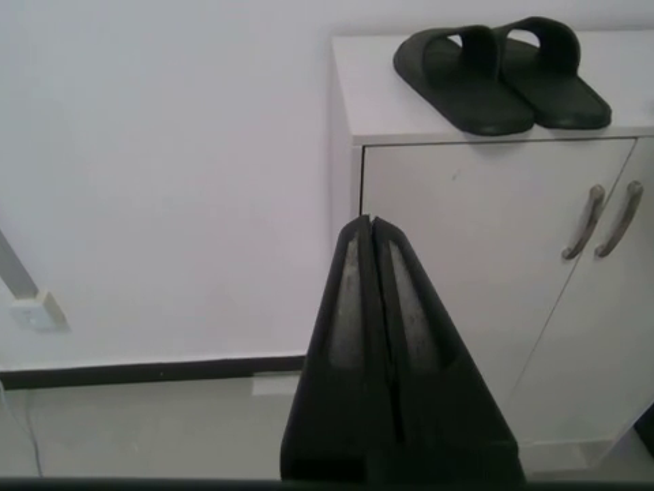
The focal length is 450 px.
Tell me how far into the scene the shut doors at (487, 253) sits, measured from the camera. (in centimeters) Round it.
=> 49 cm
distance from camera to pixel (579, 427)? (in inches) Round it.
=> 33 in
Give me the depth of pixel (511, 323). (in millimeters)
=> 589 mm
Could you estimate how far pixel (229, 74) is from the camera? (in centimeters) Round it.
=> 65 cm
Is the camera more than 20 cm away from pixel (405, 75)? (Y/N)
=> Y
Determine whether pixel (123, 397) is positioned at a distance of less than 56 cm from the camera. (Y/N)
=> N
